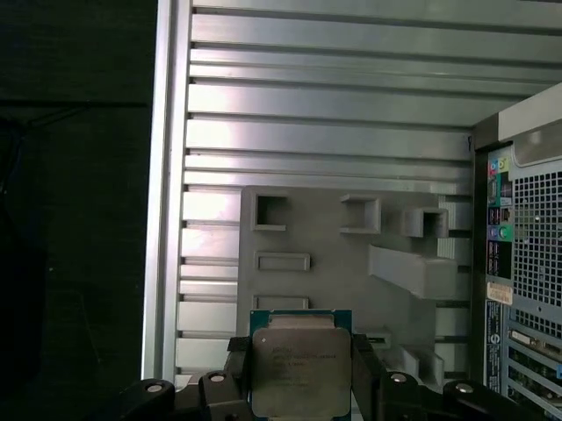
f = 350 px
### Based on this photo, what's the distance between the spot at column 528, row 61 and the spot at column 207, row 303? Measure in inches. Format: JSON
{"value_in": 18.1}

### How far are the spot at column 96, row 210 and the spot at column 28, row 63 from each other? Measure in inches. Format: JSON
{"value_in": 22.5}

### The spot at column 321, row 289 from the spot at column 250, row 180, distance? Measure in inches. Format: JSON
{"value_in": 5.6}

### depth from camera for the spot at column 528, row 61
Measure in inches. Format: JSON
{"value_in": 15.8}

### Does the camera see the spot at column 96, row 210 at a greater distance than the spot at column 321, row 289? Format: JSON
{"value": true}

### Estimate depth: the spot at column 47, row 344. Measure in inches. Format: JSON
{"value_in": 46.7}

